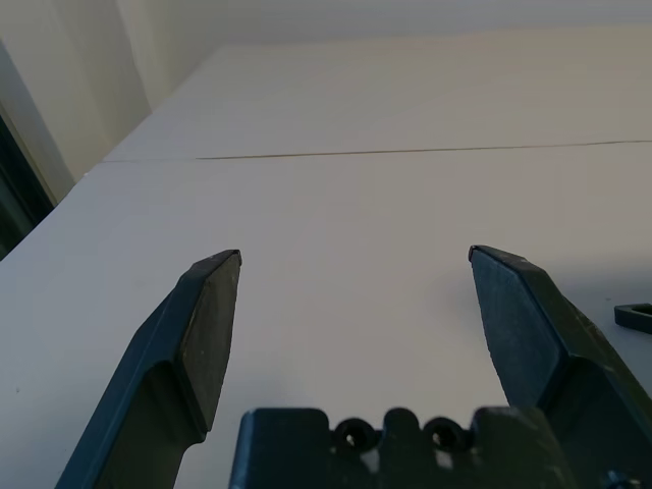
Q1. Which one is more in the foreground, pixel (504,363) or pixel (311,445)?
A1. pixel (311,445)

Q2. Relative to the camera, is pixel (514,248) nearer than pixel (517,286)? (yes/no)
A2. no

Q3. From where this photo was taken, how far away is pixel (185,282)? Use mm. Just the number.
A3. 96

